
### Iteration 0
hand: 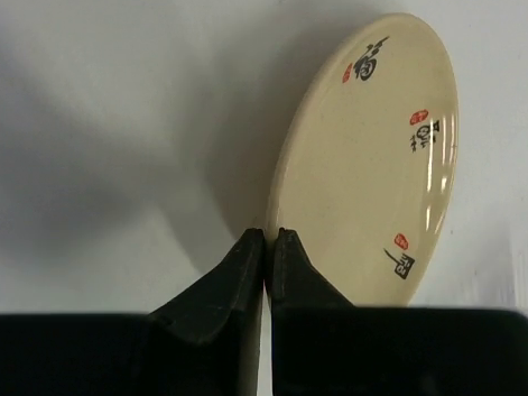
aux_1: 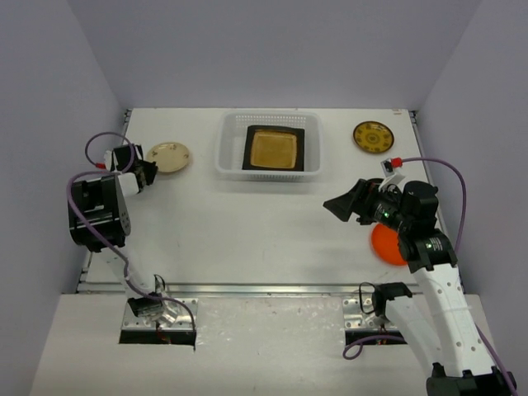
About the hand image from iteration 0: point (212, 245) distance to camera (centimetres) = 19

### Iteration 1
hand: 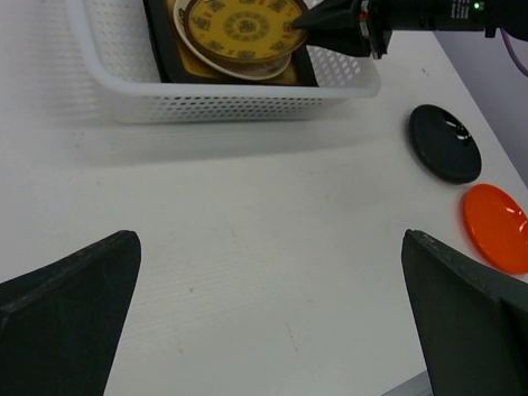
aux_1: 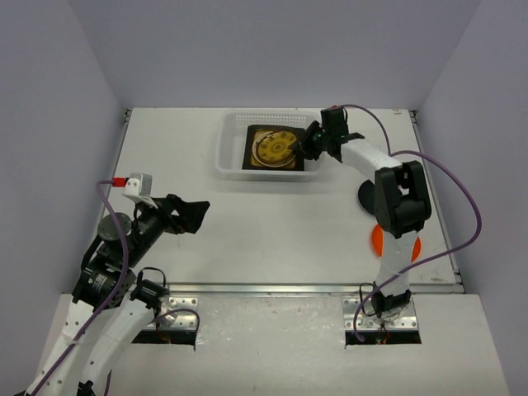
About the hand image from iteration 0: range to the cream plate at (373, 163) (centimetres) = 20
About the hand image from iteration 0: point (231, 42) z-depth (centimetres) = 17
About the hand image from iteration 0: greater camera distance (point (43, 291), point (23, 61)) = point (43, 291)
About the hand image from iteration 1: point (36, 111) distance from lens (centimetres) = 43
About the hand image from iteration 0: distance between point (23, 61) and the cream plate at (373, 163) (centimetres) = 14
